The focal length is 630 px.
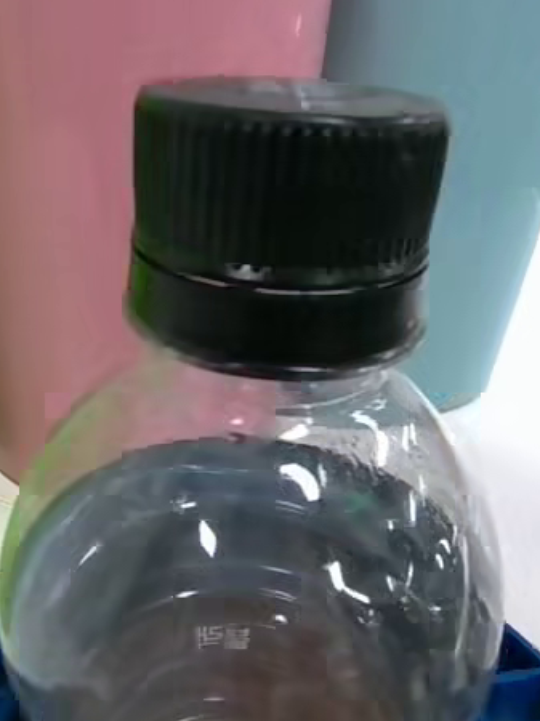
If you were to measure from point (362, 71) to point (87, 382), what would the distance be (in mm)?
174

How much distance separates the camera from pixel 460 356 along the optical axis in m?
0.35

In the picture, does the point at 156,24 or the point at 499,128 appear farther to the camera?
the point at 499,128

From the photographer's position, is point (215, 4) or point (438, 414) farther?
point (438, 414)

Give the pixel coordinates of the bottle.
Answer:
[252,569]

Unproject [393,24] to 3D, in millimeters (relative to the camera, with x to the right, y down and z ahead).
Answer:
(49, -135, 261)

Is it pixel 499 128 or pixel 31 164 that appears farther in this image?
pixel 499 128

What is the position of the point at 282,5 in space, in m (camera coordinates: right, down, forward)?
(0.004, -0.110, 0.201)

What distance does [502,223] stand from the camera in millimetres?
310

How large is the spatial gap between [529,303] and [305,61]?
0.35 metres

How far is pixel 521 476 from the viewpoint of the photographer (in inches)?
12.44

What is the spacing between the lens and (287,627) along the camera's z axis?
7.9 centimetres

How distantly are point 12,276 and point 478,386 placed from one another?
0.27 m

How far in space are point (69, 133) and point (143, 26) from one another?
3.7 cm

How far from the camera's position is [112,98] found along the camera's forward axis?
188 mm

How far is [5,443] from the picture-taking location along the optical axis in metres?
0.27

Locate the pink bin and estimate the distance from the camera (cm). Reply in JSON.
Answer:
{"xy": [106, 90], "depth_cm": 18.6}

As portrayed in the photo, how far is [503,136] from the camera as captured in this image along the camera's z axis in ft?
0.93

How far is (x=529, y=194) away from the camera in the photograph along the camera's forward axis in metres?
0.31
